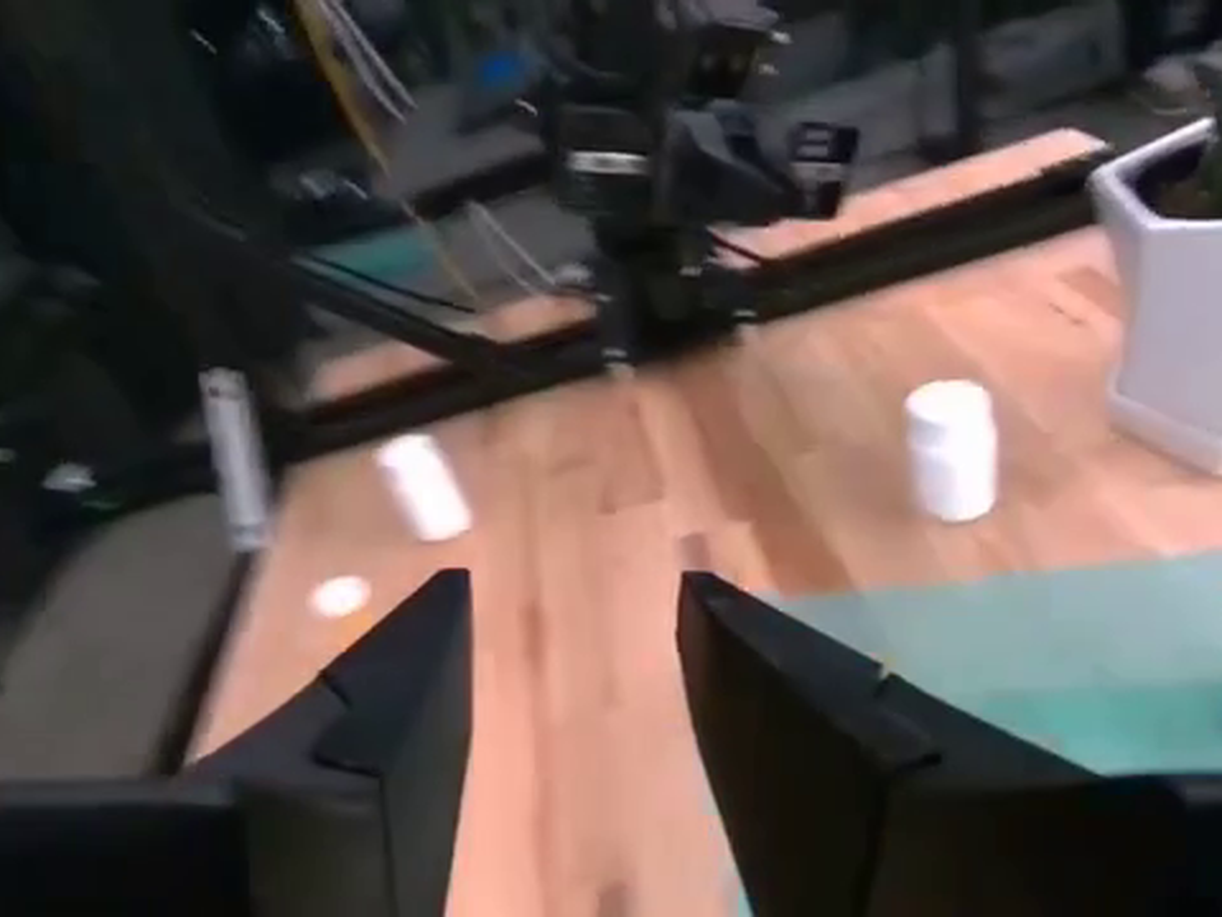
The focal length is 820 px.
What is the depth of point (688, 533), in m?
0.52
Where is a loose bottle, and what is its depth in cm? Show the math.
Pixel: (950, 447)
Edge pixels: (948, 379), (958, 524)
Size in the image = √((958 - 948)² + (524 - 379)²) = 145 px
True size ≈ 8.0 cm
Depth = focal length × true size / size in the image = 820 × 8.0 / 145 = 45.2 cm
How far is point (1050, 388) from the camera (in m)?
0.52
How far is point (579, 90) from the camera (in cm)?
49.6
